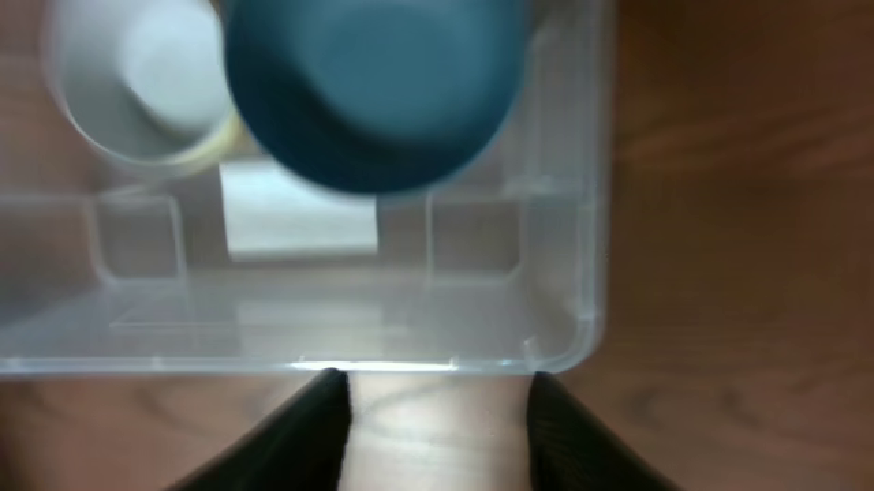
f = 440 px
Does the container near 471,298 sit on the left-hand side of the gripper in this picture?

nope

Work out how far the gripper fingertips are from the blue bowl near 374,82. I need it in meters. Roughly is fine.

approximately 0.26 meters

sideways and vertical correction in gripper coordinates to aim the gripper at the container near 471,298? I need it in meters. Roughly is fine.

0.03 meters to the right; 0.12 meters down

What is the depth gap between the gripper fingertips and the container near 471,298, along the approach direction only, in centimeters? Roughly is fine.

approximately 24 centimeters

